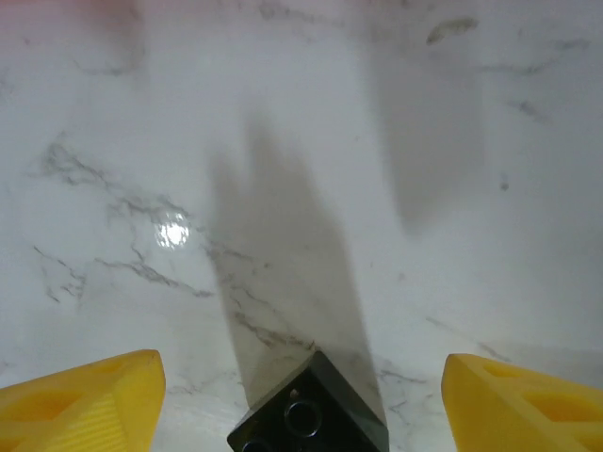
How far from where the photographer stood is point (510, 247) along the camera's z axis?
105 millimetres

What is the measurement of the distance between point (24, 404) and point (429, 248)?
0.335ft

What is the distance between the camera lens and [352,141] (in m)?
0.116

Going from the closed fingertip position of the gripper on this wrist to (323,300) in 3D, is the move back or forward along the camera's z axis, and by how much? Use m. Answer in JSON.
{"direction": "forward", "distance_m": 0.022}

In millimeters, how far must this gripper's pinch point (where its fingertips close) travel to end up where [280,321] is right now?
27

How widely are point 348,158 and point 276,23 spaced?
5.3 centimetres

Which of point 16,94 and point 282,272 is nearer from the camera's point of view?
point 282,272

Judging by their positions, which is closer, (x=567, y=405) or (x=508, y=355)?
(x=567, y=405)

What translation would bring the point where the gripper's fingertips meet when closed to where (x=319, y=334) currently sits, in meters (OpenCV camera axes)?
(0.005, -0.003, 0.022)

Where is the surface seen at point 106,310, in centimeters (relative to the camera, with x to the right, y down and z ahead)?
(-6.9, 2.9, 13.1)

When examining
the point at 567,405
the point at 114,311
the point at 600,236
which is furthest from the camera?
the point at 114,311

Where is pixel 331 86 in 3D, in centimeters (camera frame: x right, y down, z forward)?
(1.0, -4.6, 11.9)

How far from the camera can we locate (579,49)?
0.104 m

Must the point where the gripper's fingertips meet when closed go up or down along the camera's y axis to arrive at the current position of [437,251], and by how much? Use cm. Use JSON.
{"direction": "up", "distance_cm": 2.9}

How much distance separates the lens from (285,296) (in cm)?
11.8

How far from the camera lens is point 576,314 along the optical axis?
101mm

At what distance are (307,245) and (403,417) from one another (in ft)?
0.192

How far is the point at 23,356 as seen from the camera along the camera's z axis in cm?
13.8

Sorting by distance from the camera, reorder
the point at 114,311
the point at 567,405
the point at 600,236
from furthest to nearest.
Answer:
the point at 114,311 → the point at 600,236 → the point at 567,405

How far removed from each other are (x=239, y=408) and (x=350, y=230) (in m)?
0.068

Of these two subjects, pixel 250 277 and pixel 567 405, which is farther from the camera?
pixel 250 277

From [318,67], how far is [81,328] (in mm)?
124

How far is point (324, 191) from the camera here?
0.117 metres

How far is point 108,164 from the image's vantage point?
0.134 meters

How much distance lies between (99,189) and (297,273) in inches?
3.14

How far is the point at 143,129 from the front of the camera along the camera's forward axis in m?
0.132

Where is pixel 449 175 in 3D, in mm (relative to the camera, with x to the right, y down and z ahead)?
(44, -16, 110)
